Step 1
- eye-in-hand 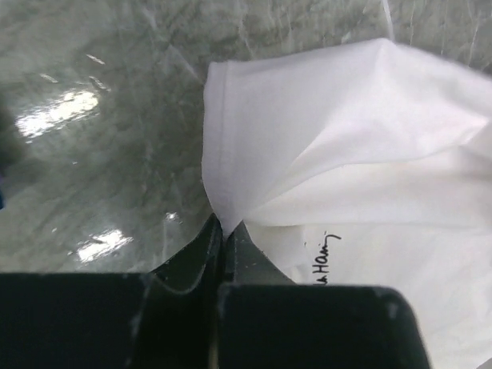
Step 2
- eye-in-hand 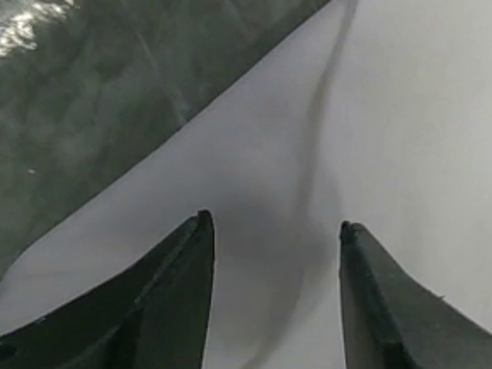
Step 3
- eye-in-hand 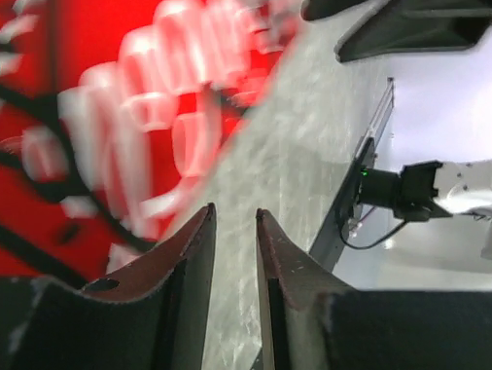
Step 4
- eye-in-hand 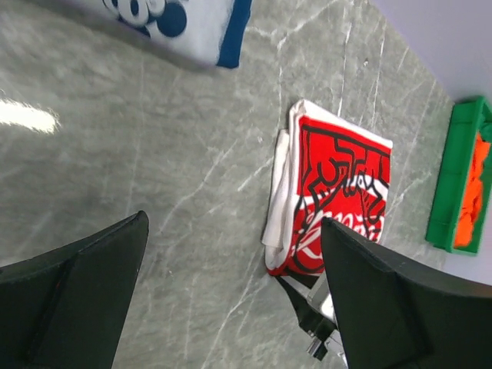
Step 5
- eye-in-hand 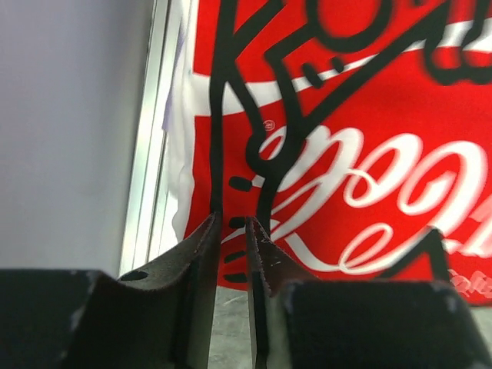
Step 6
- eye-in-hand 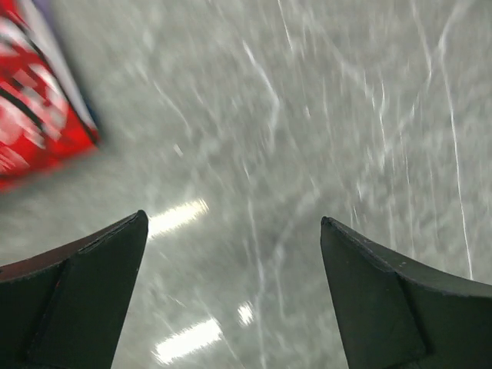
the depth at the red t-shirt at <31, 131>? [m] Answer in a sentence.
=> The z-distance from the camera to the red t-shirt at <31, 131> is 0.303 metres.
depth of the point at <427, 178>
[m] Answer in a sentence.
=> The estimated depth of the point at <427, 178> from the camera is 0.406 metres.
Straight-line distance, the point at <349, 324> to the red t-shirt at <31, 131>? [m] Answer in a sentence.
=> The direct distance between the point at <349, 324> and the red t-shirt at <31, 131> works out to 0.338 metres.
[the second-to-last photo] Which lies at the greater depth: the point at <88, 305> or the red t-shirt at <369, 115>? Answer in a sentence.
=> Of the point at <88, 305> and the red t-shirt at <369, 115>, the one with the larger depth is the red t-shirt at <369, 115>.
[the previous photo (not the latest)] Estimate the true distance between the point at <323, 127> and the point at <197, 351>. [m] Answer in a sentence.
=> Measured point to point, the point at <323, 127> and the point at <197, 351> are 0.105 metres apart.
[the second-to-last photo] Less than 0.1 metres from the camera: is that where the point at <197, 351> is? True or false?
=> True.
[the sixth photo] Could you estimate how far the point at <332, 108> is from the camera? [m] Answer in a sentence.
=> The point at <332, 108> appears at a camera distance of 0.407 metres.
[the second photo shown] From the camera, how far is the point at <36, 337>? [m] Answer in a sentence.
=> Relative to the camera, the point at <36, 337> sits at a depth of 0.084 metres.
